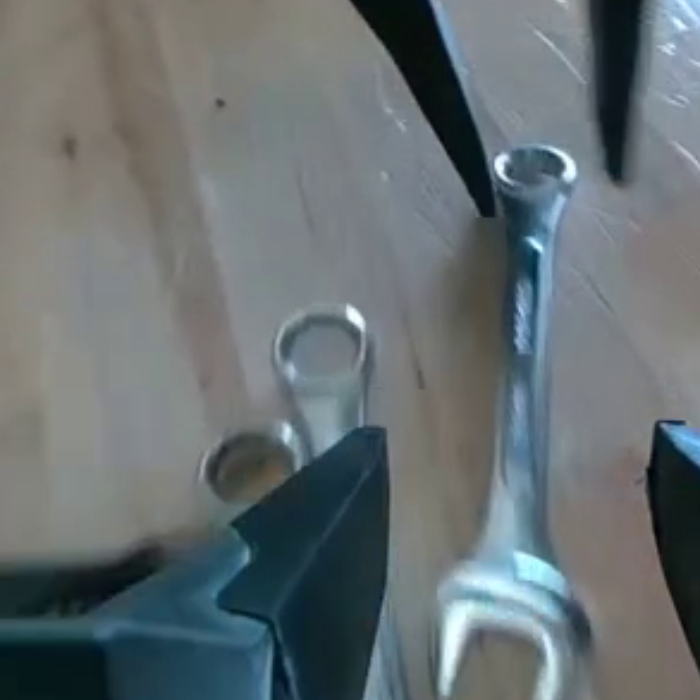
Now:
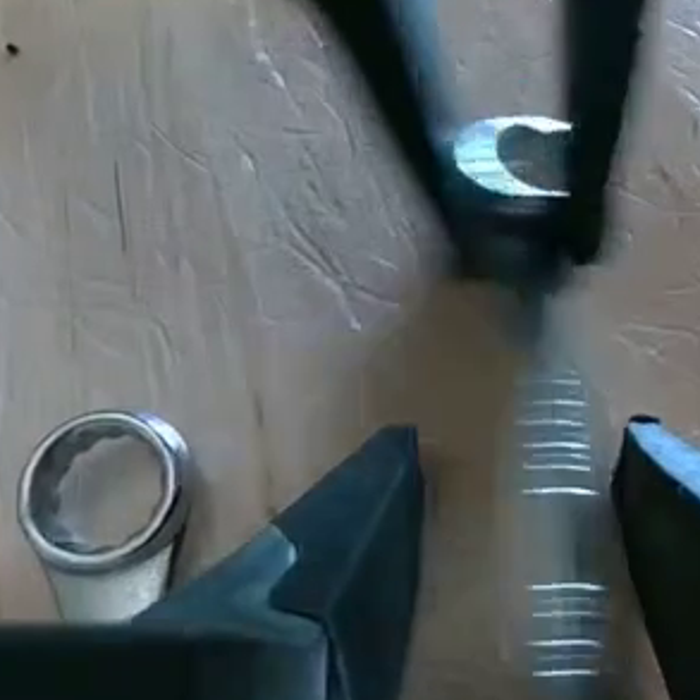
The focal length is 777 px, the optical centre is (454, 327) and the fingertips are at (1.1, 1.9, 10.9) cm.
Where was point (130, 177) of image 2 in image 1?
[308, 180]
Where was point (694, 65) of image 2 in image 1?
[676, 123]
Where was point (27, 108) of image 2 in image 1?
[235, 138]
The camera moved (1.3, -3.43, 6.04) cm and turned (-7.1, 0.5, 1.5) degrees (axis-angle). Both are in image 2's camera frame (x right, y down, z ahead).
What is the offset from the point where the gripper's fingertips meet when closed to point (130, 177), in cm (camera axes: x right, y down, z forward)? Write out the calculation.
In image 1: (308, 180)
Lens distortion: small
Corrected for the turn = (308, 180) rotated by (7.1, -0.5, -1.5) degrees = (291, 81)
Disparity in x = 291 - 130 = 161 px
Pixels from centre = 291 - 454 = -163 px
Depth = (focal length × move right - pixels from centre × move ahead) / disparity = (777 × 1.3 - (-163) × 6.04) / 161 = (1010.1 - (-984.52)) / 161 = 1994.62 / 161 = 12.4 cm
Right of the camera = (x - centre x) × depth / focal length = (130 - 454) × 12.4 / 777 = -5.2 cm
Down from the camera = (y - centre y) × depth / focal length = (177 - 327) × 12.4 / 777 = -2.4 cm
From the fingertips = (right, down, depth) - fingertips = (-5.2, -2.4, 12.4) - (1.1, 1.9, 10.9) = (-6.3, -4.3, 1.5) cm
Would the fingertips close on that exact spot? no
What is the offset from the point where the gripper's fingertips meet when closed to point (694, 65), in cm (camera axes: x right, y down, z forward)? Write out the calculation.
In image 1: (676, 123)
Lens distortion: small
Corrected for the turn = (676, 123) rotated by (7.1, -0.5, -1.5) degrees = (671, 11)
Disparity in y = 11 - 65 = -54 px
Pixels from centre = 11 - 327 = -316 px
Depth = (focal length × move down - pixels from centre × move ahead) / disparity = (777 × (-3.43) - (-316) × 6.04) / (-54) = (-2665.11 - (-1908.64)) / (-54) = -756.47 / (-54) = 14.0 cm
Right of the camera = (x - centre x) × depth / focal length = (694 - 454) × 14.0 / 777 = 4.3 cm
Down from the camera = (y - centre y) × depth / focal length = (65 - 327) × 14.0 / 777 = -4.7 cm
From the fingertips = (right, down, depth) - fingertips = (4.3, -4.7, 14.0) - (1.1, 1.9, 10.9) = (3.2, -6.6, 3.1) cm
Would the fingertips close on that exact spot? no
